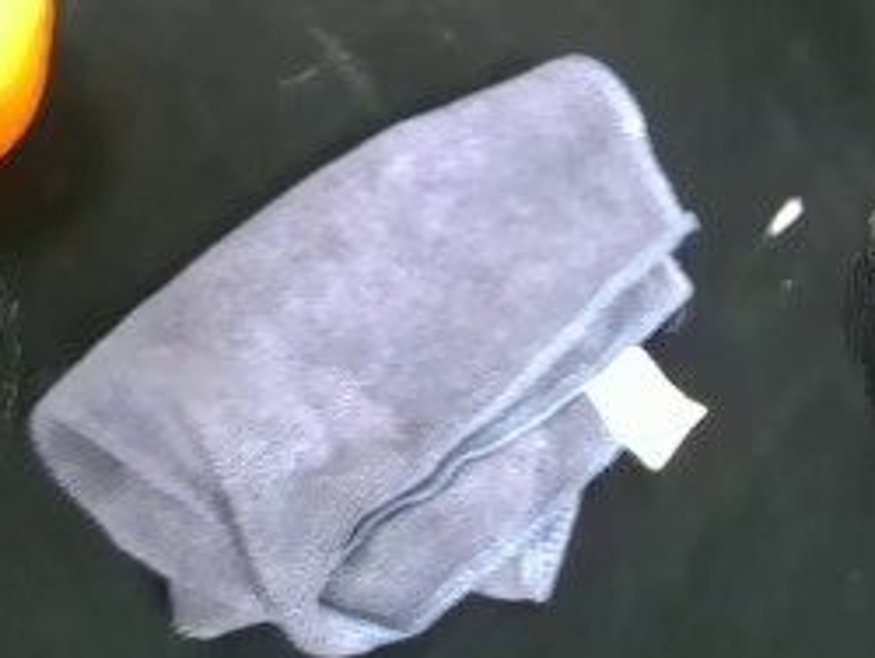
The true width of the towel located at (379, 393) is one hundred nineteen millimetres.
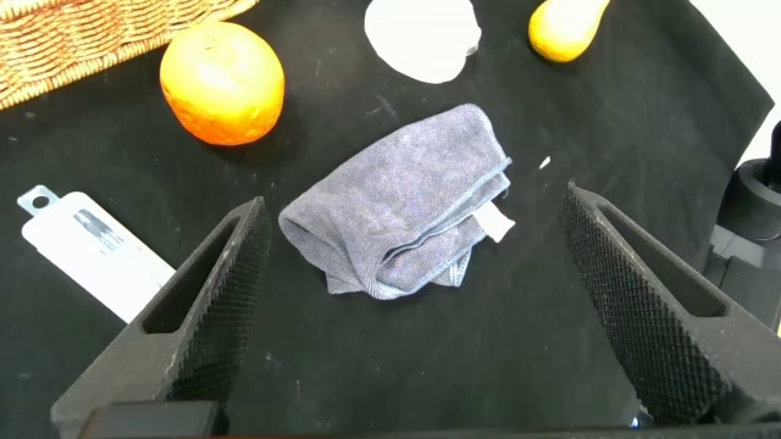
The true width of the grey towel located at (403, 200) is one hundred twenty millimetres.
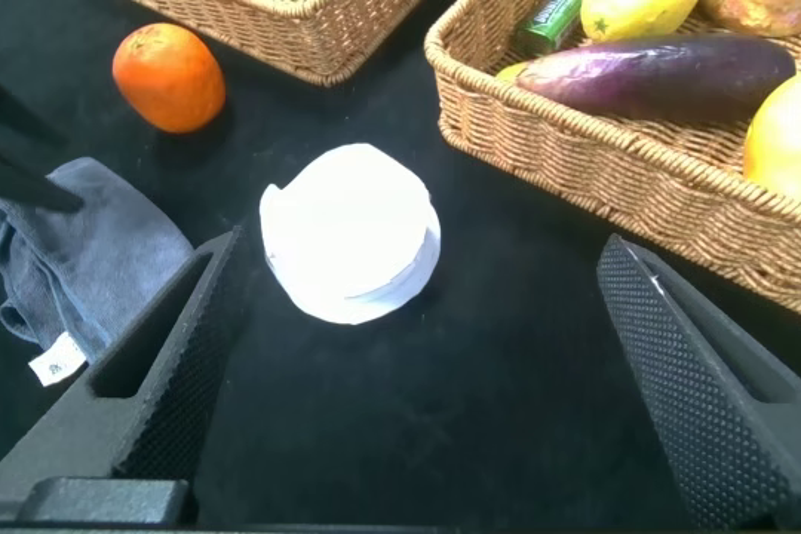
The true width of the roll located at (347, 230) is ninety-nine millimetres.
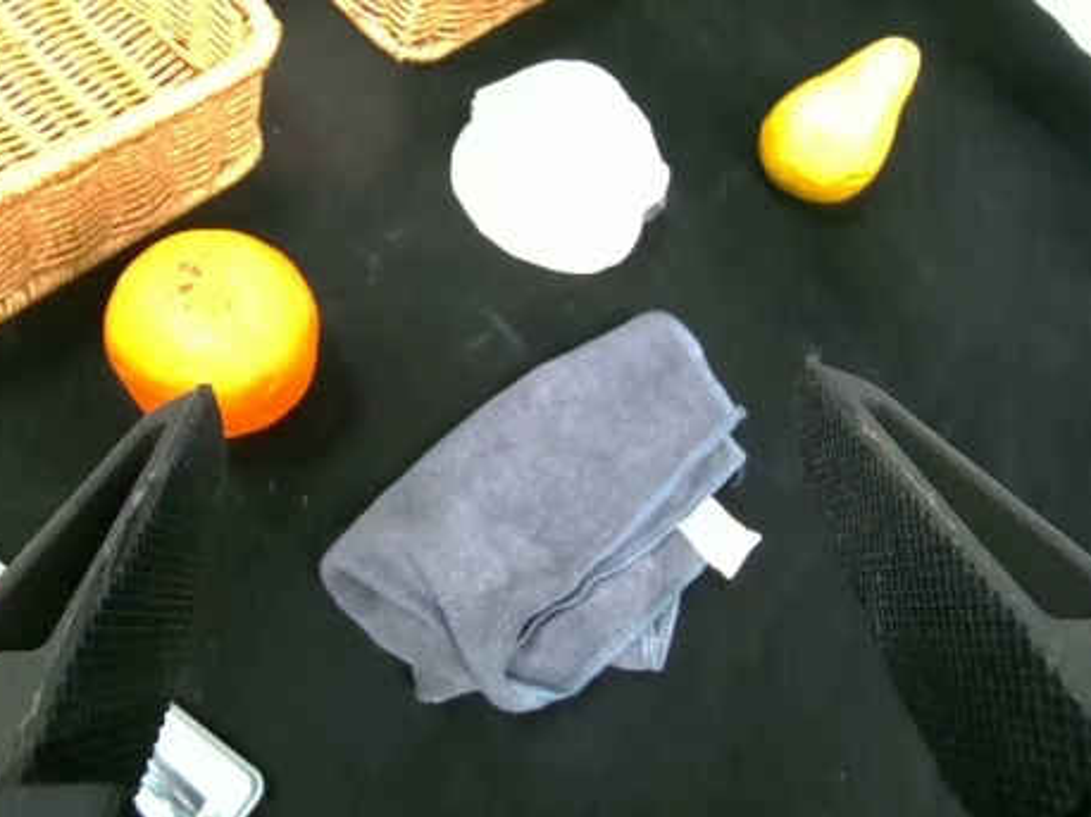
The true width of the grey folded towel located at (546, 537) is one hundred nineteen millimetres.
